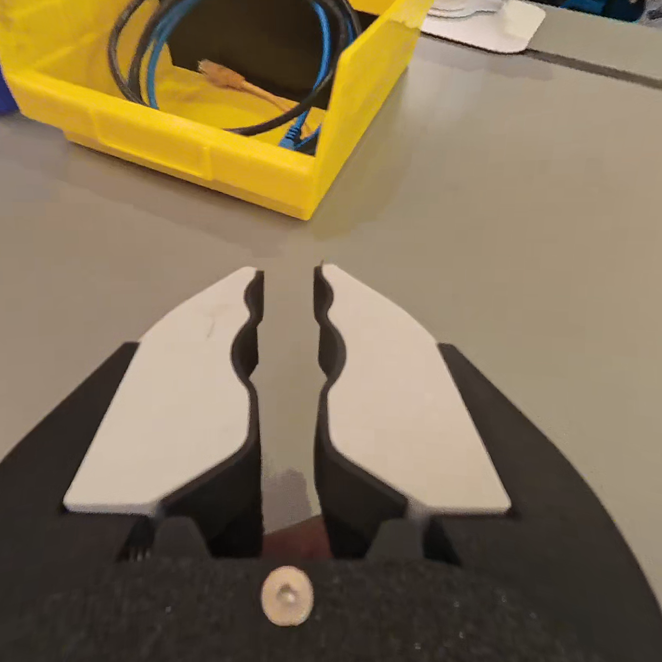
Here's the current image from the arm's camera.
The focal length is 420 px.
So how far is the yellow bin at pixel (170,148) from the dark divider panel at pixel (257,33)?
=> Approximately 5.9 inches.
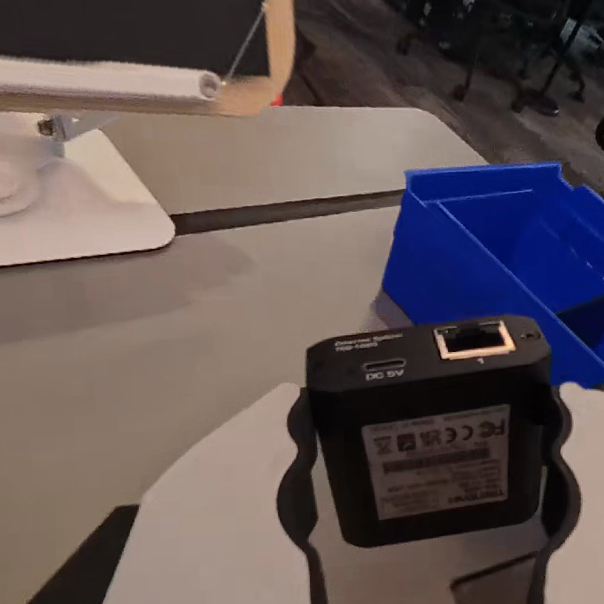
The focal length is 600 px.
So how far is the blue bin at pixel (574,271) from the small black switch at pixel (428,440)?
=> Approximately 19.8 inches.
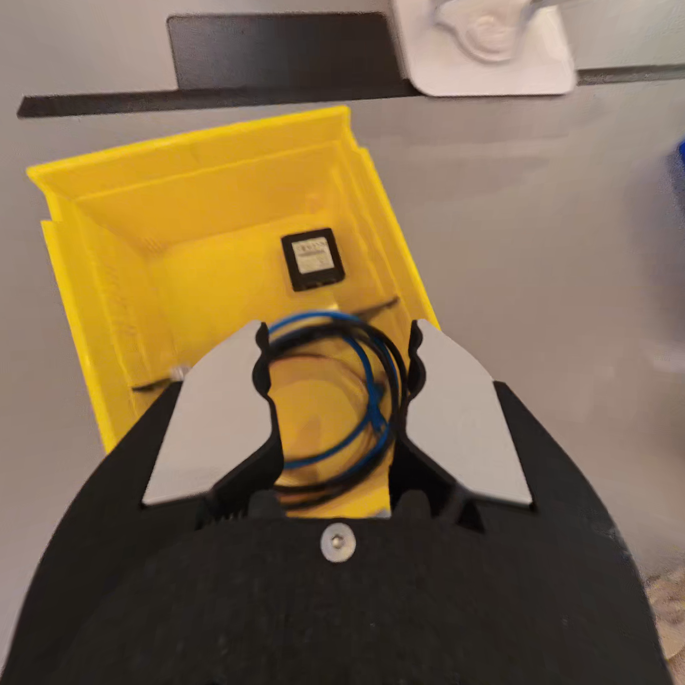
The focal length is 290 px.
So how far is the small black switch at pixel (312,258) from the yellow bin at pixel (207,178)?
=> Approximately 4.0 inches.
